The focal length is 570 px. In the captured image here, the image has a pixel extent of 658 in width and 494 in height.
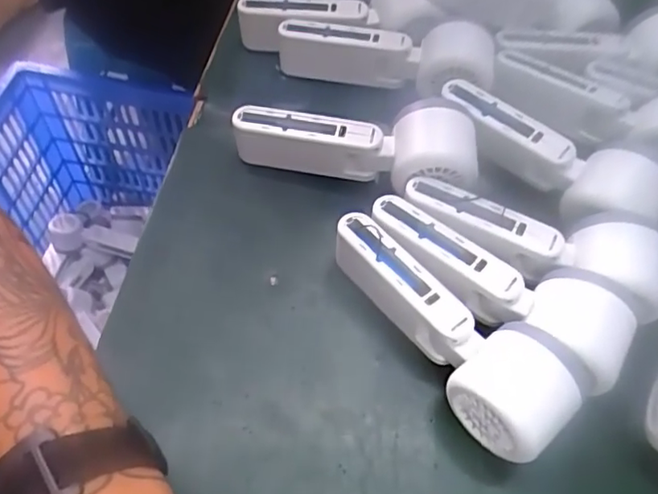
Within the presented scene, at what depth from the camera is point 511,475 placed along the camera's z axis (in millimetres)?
315

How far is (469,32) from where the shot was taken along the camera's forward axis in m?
0.420

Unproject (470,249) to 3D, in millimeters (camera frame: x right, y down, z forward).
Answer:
(85, 1, 345)

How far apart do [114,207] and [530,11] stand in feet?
2.760

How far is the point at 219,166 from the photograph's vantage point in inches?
15.55

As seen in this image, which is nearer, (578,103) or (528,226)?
(528,226)

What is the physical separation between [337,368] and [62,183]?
85.6cm

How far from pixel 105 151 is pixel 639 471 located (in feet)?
2.922

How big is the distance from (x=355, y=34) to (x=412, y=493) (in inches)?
12.29

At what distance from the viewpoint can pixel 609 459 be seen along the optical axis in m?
0.319

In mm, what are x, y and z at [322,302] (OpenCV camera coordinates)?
(-4, 35, 369)

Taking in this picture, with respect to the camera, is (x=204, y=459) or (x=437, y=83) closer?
(x=204, y=459)

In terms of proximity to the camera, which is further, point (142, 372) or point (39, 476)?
point (142, 372)

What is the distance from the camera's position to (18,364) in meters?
0.253

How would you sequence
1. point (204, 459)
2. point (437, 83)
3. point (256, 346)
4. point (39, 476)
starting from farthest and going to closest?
point (437, 83)
point (256, 346)
point (204, 459)
point (39, 476)

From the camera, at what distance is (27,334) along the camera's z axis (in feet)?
0.858

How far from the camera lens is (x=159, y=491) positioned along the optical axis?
24.2 centimetres

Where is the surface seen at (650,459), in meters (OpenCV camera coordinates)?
(0.179, 0.118, 0.321)

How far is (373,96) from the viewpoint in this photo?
0.460m

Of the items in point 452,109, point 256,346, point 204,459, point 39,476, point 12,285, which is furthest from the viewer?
point 452,109

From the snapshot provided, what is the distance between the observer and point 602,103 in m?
0.408

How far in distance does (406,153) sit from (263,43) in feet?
0.549

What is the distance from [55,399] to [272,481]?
4.86 inches
